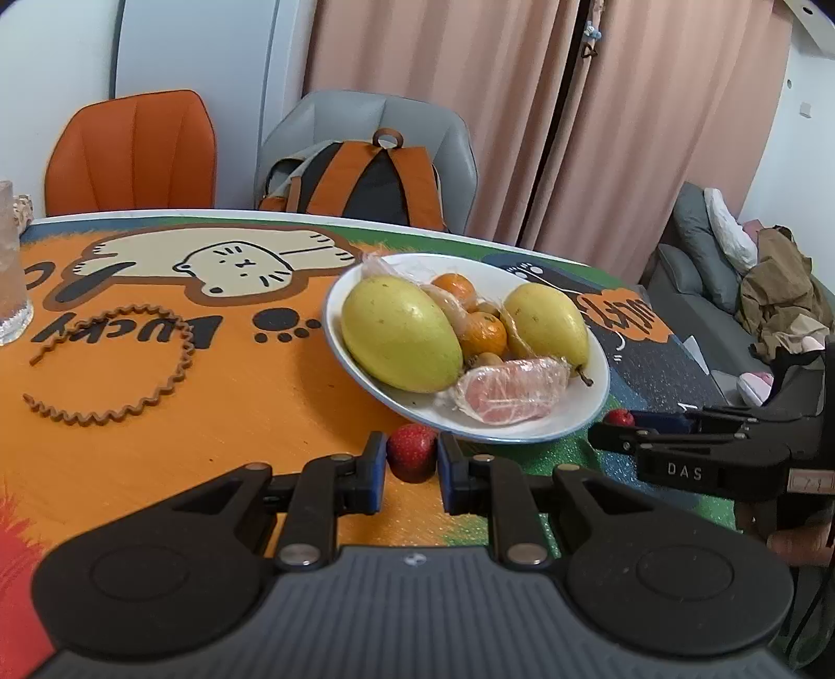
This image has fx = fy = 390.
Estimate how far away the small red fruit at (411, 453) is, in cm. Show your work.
Actual size: about 2.2 cm
Edges: (411, 483), (412, 423)
Size in pixels = sqrt((412 - 411)^2 + (483 - 423)^2) = 60 px
Depth = focal length * actual size / size in pixels = 390 * 2.2 / 60 = 14.3 cm
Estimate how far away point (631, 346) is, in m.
0.374
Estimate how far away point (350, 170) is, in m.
0.686
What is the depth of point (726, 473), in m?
0.129
